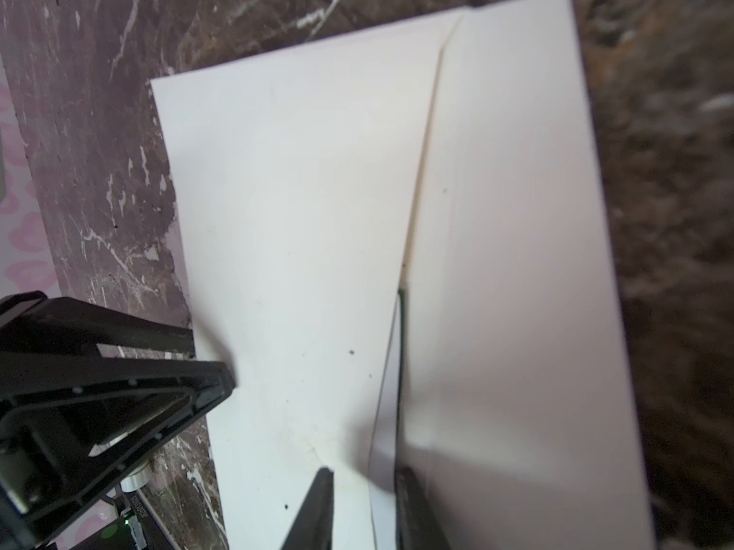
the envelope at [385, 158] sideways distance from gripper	right by 0.7 cm
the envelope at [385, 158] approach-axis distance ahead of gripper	2.1 cm
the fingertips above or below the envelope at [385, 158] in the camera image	below
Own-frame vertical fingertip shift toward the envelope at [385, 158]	up
